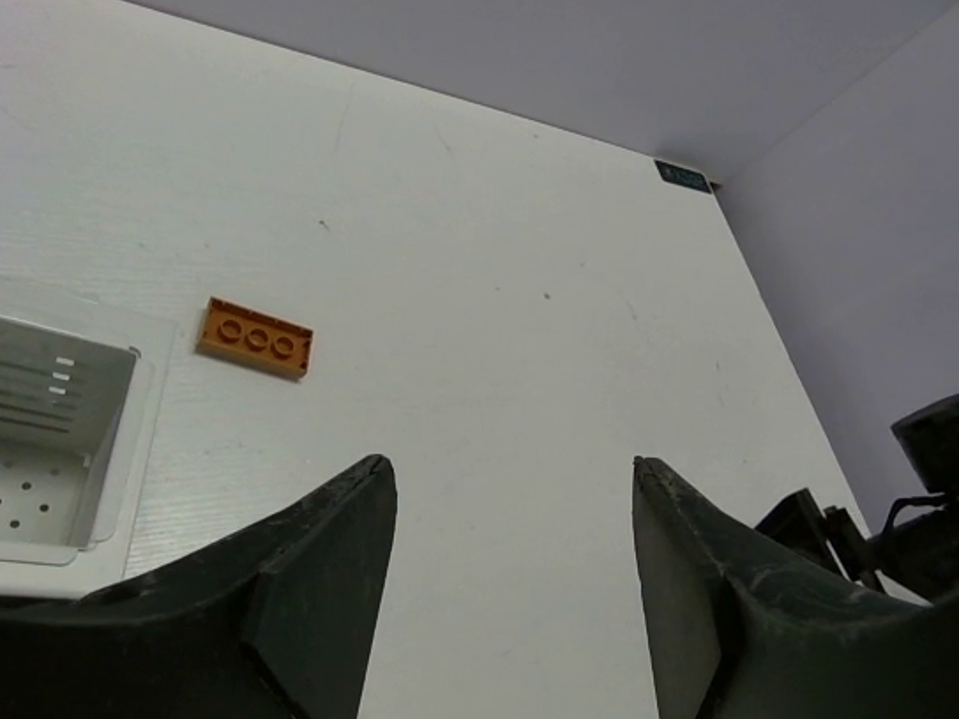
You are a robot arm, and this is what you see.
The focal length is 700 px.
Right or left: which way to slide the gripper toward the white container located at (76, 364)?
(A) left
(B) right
(A) left

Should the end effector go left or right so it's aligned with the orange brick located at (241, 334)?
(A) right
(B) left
(B) left

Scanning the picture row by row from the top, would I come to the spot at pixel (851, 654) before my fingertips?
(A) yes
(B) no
(B) no

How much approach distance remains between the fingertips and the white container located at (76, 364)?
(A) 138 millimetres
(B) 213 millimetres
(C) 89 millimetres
(C) 89 millimetres

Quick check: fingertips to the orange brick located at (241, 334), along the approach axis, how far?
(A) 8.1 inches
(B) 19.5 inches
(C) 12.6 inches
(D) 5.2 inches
(A) 8.1 inches

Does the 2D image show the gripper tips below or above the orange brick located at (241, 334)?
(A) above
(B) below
(B) below

